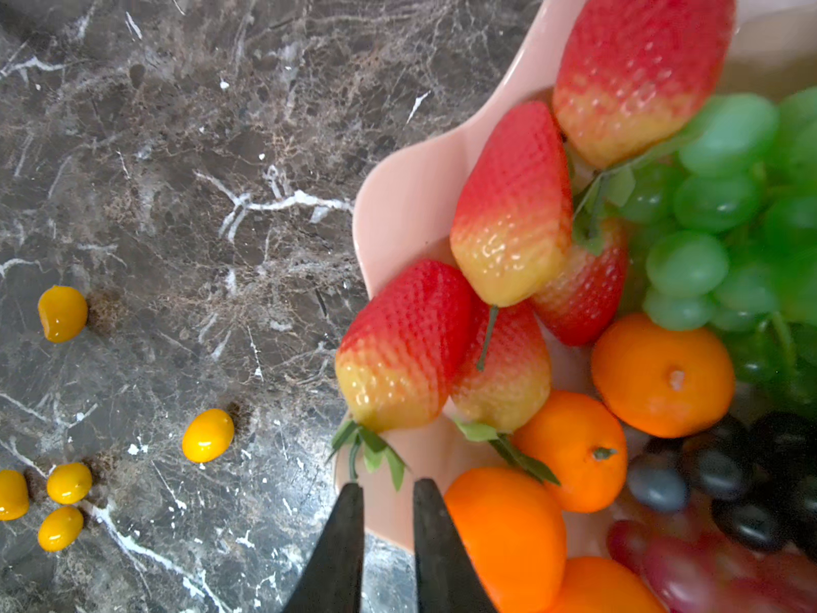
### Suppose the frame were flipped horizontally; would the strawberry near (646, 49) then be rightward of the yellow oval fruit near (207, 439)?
no

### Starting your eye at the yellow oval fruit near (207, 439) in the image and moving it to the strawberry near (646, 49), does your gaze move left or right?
right

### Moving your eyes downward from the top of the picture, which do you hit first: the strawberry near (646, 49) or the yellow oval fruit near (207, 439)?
the strawberry

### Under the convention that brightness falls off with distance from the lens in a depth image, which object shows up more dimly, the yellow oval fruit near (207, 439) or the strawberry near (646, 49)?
the yellow oval fruit

